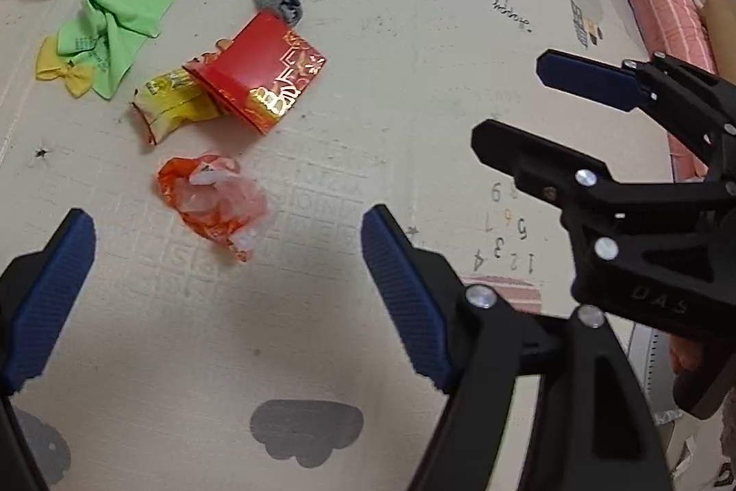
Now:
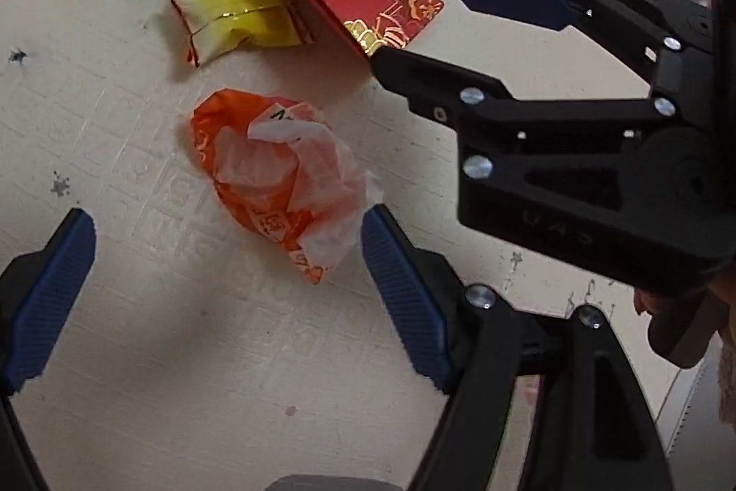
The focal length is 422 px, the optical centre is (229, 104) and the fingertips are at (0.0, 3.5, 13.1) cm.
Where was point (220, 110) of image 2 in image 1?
[172, 170]
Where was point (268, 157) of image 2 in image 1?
[204, 193]
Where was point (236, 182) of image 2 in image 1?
[190, 210]
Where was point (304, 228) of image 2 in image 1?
[234, 231]
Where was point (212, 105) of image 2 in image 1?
[167, 168]
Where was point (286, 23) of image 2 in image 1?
[208, 104]
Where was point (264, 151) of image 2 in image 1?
[201, 190]
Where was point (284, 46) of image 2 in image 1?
[210, 118]
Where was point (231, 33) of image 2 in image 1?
[173, 119]
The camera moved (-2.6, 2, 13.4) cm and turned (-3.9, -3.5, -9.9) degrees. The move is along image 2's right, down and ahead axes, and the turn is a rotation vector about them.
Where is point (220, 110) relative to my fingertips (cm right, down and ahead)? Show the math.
Match in image 1: (172, 170)
Lens distortion: small
Without the rotation = (172, 170) rotated by (3.9, 3.5, 9.9) degrees = (190, 132)
Disparity in x = 190 - 220 = -30 px
Pixels from centre = 190 - 229 = -39 px
Depth = (focal length · move right - pixels from centre · move ahead) / disparity = (422 · (-2.6) - (-39) · 13.4) / (-30) = (-1097.2 - (-522.6)) / (-30) = -574.6 / (-30) = 19.2 cm
Right of the camera = (x - centre x) · depth / focal length = (220 - 229) · 19.2 / 422 = -0.4 cm
Down from the camera = (y - centre y) · depth / focal length = (110 - 104) · 19.2 / 422 = 0.3 cm
Offset = (right, down, depth) - fingertips = (-0.4, 0.3, 19.2) - (0.0, 3.5, 13.1) = (-0.4, -3.2, 6.1) cm
Between the fingers? no
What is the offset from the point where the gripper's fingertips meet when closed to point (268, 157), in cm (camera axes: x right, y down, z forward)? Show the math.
Match in image 1: (204, 193)
Lens distortion: small
Without the rotation = (204, 193) rotated by (3.9, 3.5, 9.9) degrees = (218, 160)
Disparity in x = 218 - 268 = -50 px
Pixels from centre = 218 - 229 = -11 px
Depth = (focal length · move right - pixels from centre · move ahead) / disparity = (422 · (-2.6) - (-11) · 13.4) / (-50) = (-1097.2 - (-147.4)) / (-50) = -949.8 / (-50) = 19.0 cm
Right of the camera = (x - centre x) · depth / focal length = (268 - 229) · 19.0 / 422 = 1.8 cm
Down from the camera = (y - centre y) · depth / focal length = (157 - 104) · 19.0 / 422 = 2.4 cm
Offset = (right, down, depth) - fingertips = (1.8, 2.4, 19.0) - (0.0, 3.5, 13.1) = (1.8, -1.1, 5.9) cm
Between the fingers? no
